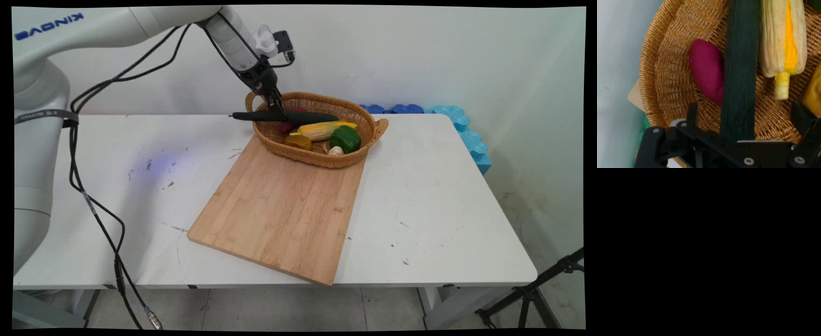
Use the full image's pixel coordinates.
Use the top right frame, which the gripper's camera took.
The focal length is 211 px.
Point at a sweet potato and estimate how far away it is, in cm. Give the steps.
Location: (707, 75)
Edge pixels: (706, 41), (706, 96)
Apparent size = 96 - 41 = 55 px
Real size ≈ 7.1 cm
Depth = focal length · real size / apparent size = 211 · 7.1 / 55 = 27.2 cm
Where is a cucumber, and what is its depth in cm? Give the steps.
Location: (740, 81)
Edge pixels: (724, 69), (756, 71)
Apparent size = √((756 - 724)² + (71 - 69)²) = 32 px
Real size ≈ 3.5 cm
Depth = focal length · real size / apparent size = 211 · 3.5 / 32 = 23.1 cm
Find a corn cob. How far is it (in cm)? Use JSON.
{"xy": [784, 45], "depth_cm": 23.7}
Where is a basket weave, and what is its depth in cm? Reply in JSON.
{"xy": [667, 76], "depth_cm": 29.0}
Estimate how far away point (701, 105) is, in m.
0.303
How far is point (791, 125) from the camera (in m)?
0.276
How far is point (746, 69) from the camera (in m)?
0.229
